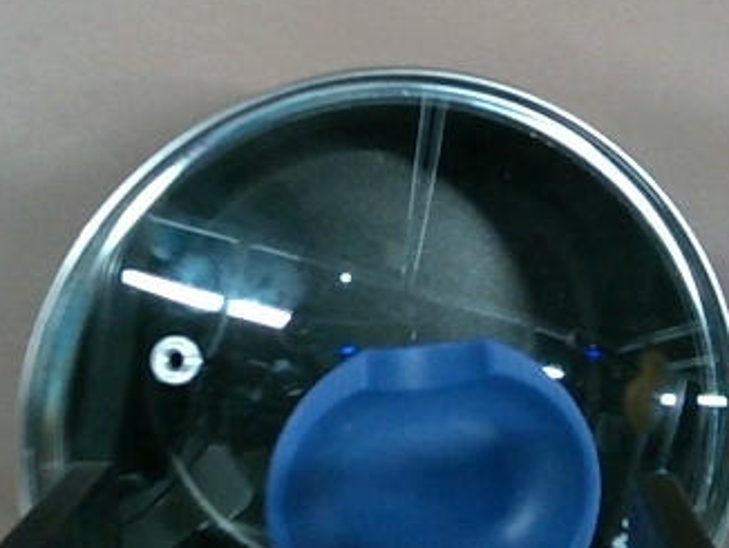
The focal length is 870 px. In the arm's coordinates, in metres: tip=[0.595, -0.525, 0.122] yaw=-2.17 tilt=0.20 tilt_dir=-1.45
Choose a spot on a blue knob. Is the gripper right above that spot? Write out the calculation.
Blue knob: at (434, 479)
Spot straight below the gripper: (375, 520)
Gap right in the image ~ 0.011 m
Gap up in the image ~ 0.009 m
Image right, in the arm's axes = (cos(yaw), sin(yaw)) = (cos(-2.17), sin(-2.17)) = (-0.564, -0.826)
Image up, in the arm's axes = (-sin(yaw), cos(yaw)) = (0.826, -0.564)
Move = gap right * image right + gap up * image up = 0.011 * (-0.564, -0.826) + 0.009 * (0.826, -0.564) = (0.001, -0.014) m
Goal = tip + move = (0.595, -0.525) + (0.001, -0.014) = (0.596, -0.539) m
Length of the move = sqrt(0.001**2 + (-0.014)**2) = 0.014 m
Lined up (within 0.02 m)? 0.014 < 0.02, so yes
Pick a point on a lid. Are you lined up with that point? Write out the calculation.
Lid: at (349, 215)
Spot straight below the gripper: (375, 520)
Gap right in the image ~ 0.002 m
Gap up in the image ~ 0.061 m
Image right, in the arm's axes = (cos(yaw), sin(yaw)) = (cos(-2.17), sin(-2.17)) = (-0.564, -0.826)
Image up, in the arm's axes = (-sin(yaw), cos(yaw)) = (0.826, -0.564)
Move = gap right * image right + gap up * image up = 0.002 * (-0.564, -0.826) + 0.061 * (0.826, -0.564) = (0.049, -0.036) m
Goal = tip + move = (0.595, -0.525) + (0.049, -0.036) = (0.644, -0.561) m
Length of the move = sqrt(0.049**2 + (-0.036)**2) = 0.061 m
Lined up (within 0.02 m)? 0.061 >= 0.02, so no
